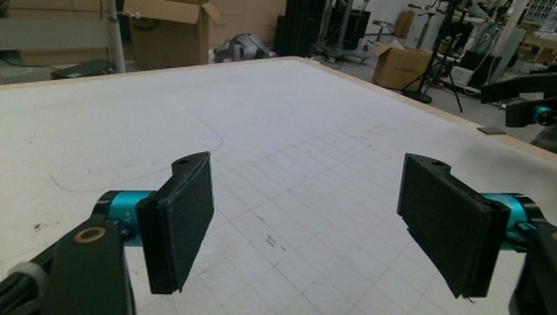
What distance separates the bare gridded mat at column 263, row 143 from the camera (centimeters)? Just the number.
30.0
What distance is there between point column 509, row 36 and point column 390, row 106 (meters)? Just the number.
3.083
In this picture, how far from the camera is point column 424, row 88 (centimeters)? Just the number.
259.5
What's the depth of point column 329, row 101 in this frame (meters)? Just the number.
0.432
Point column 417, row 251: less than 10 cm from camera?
No.
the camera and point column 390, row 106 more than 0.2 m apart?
Yes.
